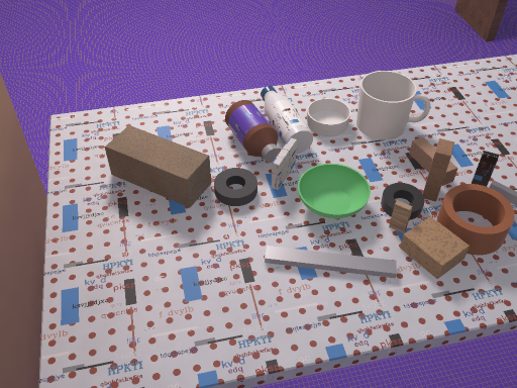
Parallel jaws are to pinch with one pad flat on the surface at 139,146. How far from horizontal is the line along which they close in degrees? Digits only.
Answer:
90
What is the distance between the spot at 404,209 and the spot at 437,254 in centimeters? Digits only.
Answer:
8.1
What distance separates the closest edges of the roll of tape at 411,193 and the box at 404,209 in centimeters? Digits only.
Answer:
1.2
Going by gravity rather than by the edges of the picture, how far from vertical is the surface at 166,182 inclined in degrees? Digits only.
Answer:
0
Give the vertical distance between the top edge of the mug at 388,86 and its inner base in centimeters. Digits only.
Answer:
8.1
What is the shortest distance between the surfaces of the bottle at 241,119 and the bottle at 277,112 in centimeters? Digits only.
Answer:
0.8
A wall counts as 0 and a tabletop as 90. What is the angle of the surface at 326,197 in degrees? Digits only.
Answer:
90
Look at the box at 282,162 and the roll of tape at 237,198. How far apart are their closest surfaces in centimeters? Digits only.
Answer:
2.3
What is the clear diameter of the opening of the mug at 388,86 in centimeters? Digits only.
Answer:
9.2
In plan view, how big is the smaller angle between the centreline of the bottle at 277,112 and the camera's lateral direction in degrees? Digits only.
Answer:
70
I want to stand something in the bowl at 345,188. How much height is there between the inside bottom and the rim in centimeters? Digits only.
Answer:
3.1
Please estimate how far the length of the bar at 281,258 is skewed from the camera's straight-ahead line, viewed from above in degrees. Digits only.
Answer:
82
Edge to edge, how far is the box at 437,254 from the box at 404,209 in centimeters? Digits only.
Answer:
1.5
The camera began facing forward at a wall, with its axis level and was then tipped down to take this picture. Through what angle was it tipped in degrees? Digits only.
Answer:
45
